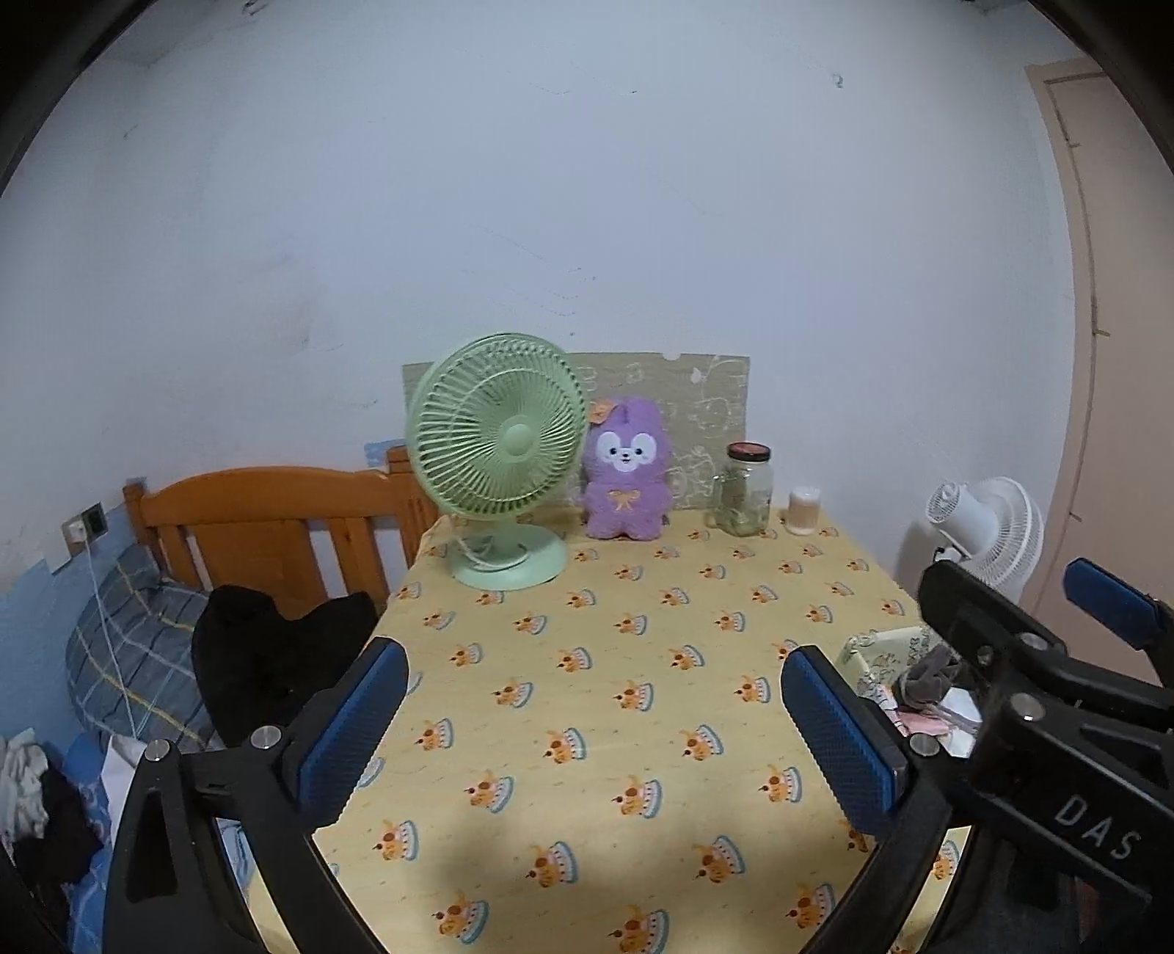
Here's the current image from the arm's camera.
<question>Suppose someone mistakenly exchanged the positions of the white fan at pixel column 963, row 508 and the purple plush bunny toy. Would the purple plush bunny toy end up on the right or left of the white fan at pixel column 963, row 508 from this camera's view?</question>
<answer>right</answer>
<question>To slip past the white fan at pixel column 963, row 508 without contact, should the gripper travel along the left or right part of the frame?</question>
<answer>left</answer>
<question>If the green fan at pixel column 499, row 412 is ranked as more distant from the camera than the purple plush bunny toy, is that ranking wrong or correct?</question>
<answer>wrong</answer>
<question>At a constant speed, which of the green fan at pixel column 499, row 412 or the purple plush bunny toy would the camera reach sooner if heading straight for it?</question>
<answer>the green fan</answer>
